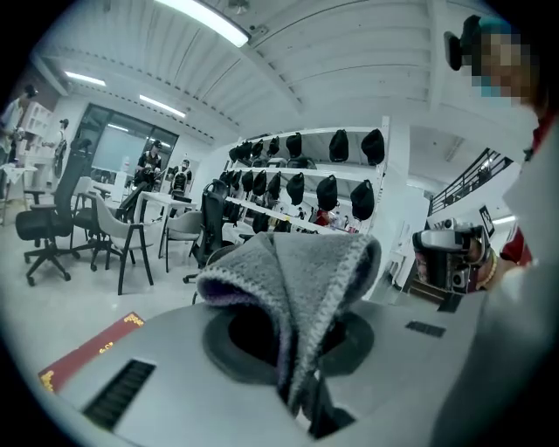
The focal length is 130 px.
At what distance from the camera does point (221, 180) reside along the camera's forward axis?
1.785 metres

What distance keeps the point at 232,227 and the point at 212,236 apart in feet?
1.253

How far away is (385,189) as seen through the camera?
1045mm

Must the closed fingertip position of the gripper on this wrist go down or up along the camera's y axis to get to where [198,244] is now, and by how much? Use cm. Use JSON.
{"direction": "down", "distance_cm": 16.7}

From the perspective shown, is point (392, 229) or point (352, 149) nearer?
point (392, 229)

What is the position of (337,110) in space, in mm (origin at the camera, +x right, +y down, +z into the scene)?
(848, -1704, 1568)

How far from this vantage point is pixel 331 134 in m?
1.008

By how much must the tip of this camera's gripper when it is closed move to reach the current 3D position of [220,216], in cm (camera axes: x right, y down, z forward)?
(-52.0, -10.0, 92.7)

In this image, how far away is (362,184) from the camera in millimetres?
751

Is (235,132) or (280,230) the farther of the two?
(235,132)

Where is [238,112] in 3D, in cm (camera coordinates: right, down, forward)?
(-96.3, -245.1, 236.1)

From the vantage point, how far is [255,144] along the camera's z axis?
148.9 centimetres

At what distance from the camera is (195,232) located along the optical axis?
1316 mm

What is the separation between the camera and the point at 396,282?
2.358 meters

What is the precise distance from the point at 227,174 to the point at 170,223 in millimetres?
994

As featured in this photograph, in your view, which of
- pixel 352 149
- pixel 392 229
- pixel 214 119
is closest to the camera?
pixel 392 229

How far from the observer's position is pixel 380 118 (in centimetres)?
133.0

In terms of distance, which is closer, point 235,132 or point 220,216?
point 220,216

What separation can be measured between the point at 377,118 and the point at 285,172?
1.714 metres

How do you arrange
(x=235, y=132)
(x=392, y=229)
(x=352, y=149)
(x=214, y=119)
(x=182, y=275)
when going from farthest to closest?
(x=235, y=132), (x=214, y=119), (x=182, y=275), (x=352, y=149), (x=392, y=229)

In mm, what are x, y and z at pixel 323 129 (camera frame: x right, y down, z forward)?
(375, -834, 1020)

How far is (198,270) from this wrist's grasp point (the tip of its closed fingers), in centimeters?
191.5

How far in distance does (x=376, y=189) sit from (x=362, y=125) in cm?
172.1

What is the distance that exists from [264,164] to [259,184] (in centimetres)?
54.9

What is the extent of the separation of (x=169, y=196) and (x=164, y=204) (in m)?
0.530

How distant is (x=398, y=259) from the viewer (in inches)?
98.66

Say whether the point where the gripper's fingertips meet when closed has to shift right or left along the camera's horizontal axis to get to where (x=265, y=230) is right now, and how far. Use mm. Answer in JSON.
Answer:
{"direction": "left", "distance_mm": 162}
